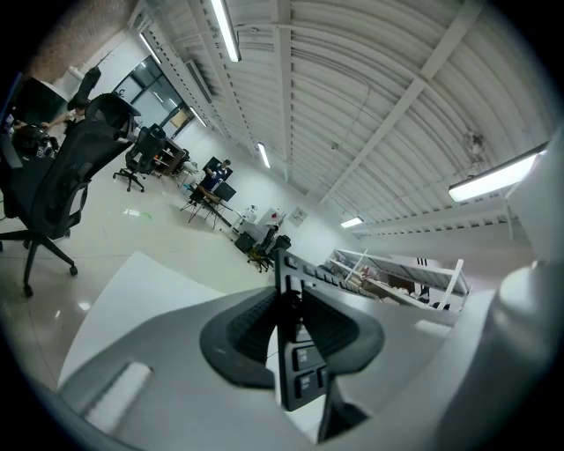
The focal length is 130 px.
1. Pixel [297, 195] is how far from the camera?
4.75 meters
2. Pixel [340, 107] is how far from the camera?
1.38 meters
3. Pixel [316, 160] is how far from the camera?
2.90 meters
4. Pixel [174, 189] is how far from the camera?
3.26 meters
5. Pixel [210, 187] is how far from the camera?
2.99 meters
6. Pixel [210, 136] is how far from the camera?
4.79 meters
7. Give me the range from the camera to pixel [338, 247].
4.59 meters
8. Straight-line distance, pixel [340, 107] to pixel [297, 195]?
3.43 meters
